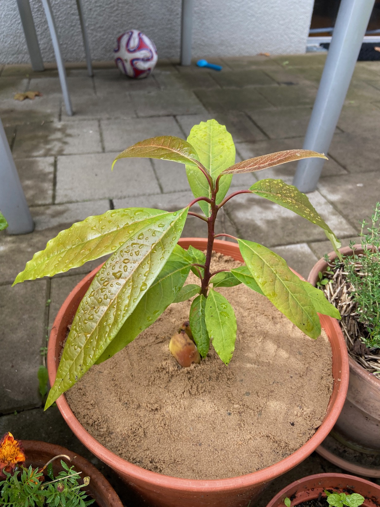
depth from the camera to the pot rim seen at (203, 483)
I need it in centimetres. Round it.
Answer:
About 58 centimetres.
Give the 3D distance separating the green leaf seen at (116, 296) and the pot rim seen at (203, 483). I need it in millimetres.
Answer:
About 240 millimetres.
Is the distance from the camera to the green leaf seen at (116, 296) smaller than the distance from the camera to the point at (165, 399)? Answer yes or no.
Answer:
Yes.
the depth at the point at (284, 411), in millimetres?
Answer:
About 675 millimetres.
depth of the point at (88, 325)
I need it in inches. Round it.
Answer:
About 20 inches.
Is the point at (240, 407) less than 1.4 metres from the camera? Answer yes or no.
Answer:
Yes.
